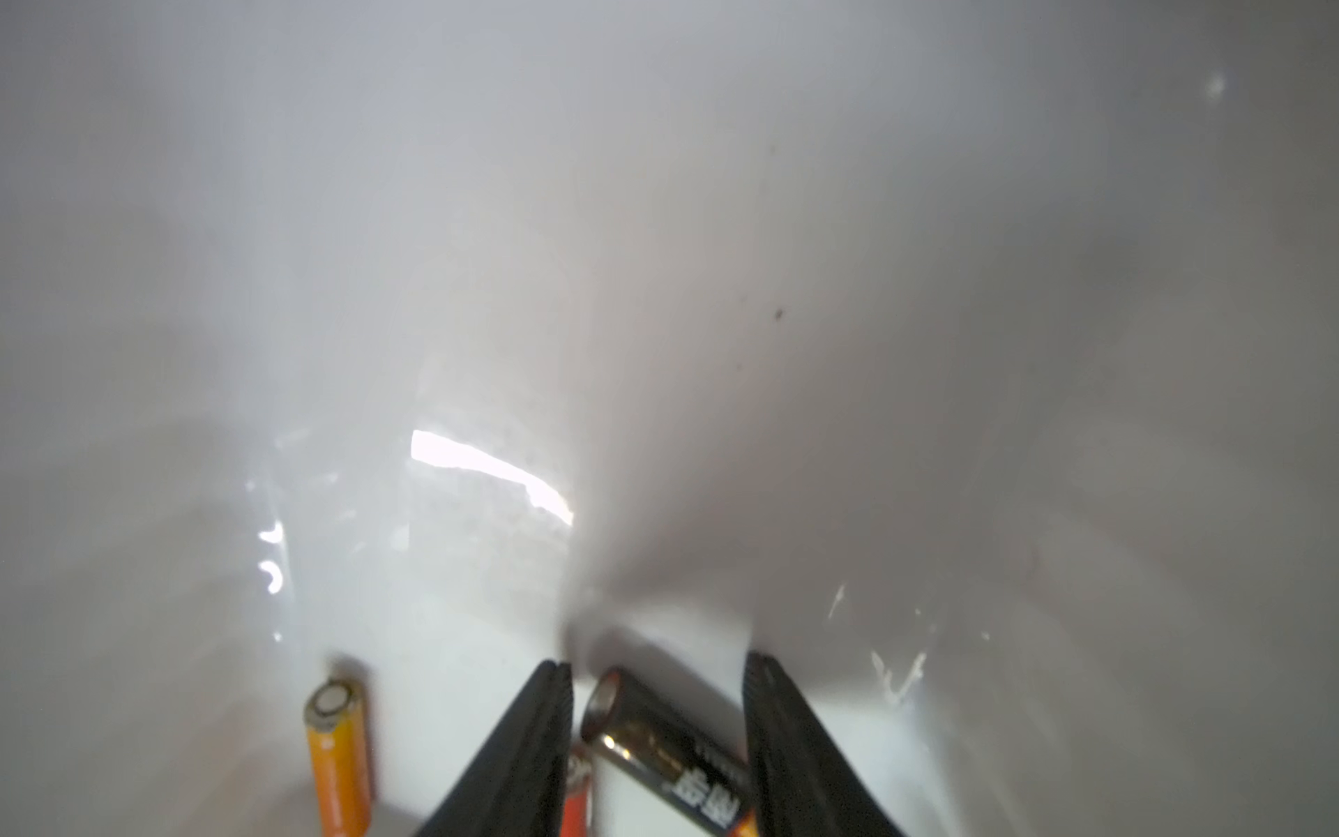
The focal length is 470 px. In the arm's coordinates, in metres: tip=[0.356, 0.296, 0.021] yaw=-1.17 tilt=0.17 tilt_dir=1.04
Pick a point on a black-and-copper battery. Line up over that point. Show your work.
Black-and-copper battery: pixel (634, 727)
Where the gripper would land: (663, 683)
Error right in the picture ≈ -0.005 m
Error up in the picture ≈ -0.002 m
Picture right, in the arm's axes = (cos(yaw), sin(yaw)) = (cos(-1.17), sin(-1.17)) = (0.390, -0.921)
Picture up, in the arm's axes = (-sin(yaw), cos(yaw)) = (0.921, 0.390)
Move = error right * picture right + error up * picture up = -0.005 * (0.390, -0.921) + (-0.002) * (0.921, 0.390) = (-0.004, 0.004) m
New position = tip + move = (0.356, 0.296) + (-0.004, 0.004) = (0.352, 0.300) m
Distance to move = sqrt((-0.004)^2 + 0.004^2) = 0.006 m
Lined up to begin with (within 0.02 m)? 0.006 < 0.02, so yes
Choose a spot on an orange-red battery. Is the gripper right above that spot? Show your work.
Orange-red battery: pixel (332, 713)
Where the gripper would land: (663, 683)
Error right in the picture ≈ -0.071 m
Error up in the picture ≈ -0.012 m
Picture right, in the arm's axes = (cos(yaw), sin(yaw)) = (cos(-1.17), sin(-1.17)) = (0.390, -0.921)
Picture up, in the arm's axes = (-sin(yaw), cos(yaw)) = (0.921, 0.390)
Move = error right * picture right + error up * picture up = -0.071 * (0.390, -0.921) + (-0.012) * (0.921, 0.390) = (-0.039, 0.061) m
New position = tip + move = (0.356, 0.296) + (-0.039, 0.061) = (0.317, 0.357) m
Distance to move = sqrt((-0.039)^2 + 0.061^2) = 0.072 m
Lined up (within 0.02 m)? 0.072 >= 0.02, so no
